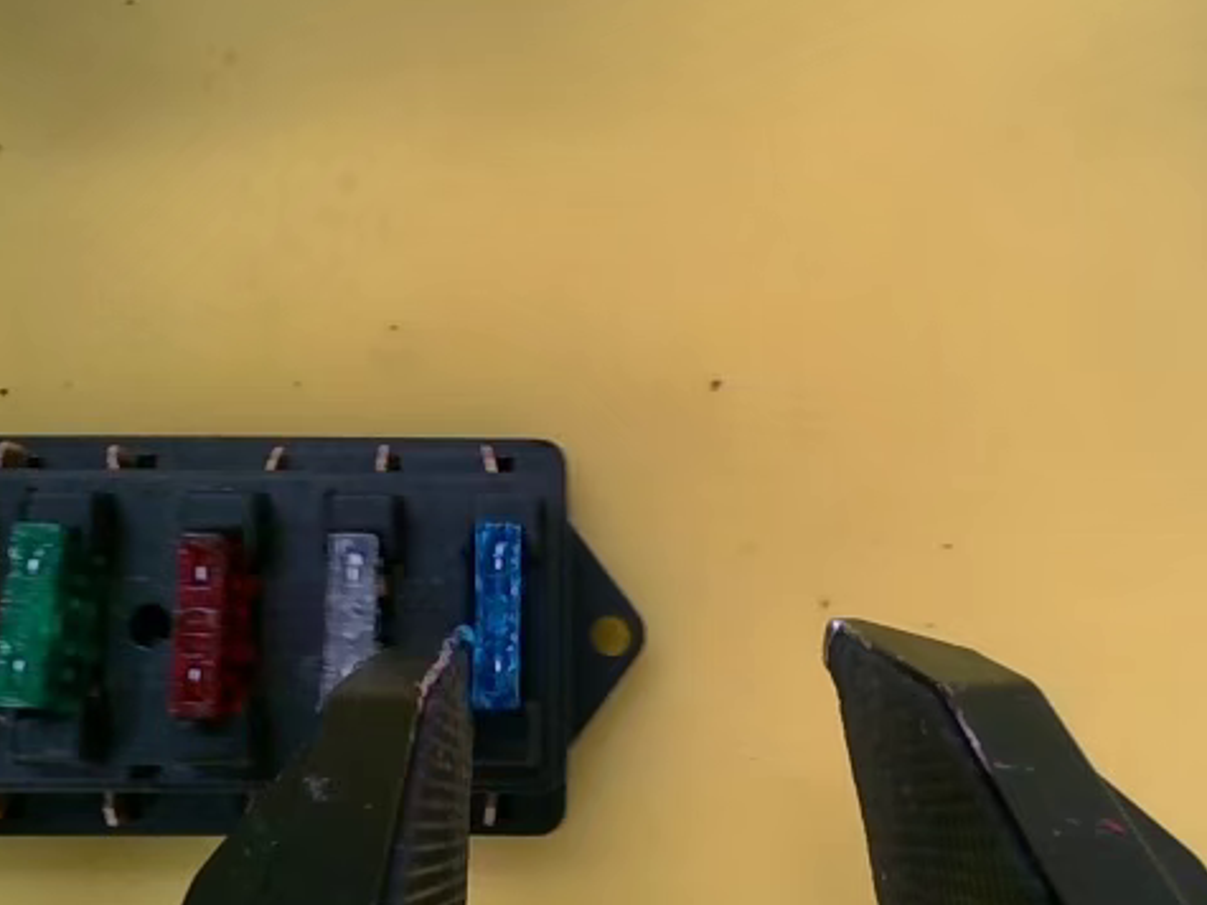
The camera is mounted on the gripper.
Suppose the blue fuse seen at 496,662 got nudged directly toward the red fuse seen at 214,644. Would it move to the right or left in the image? left
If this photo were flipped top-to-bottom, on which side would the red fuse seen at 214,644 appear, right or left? left
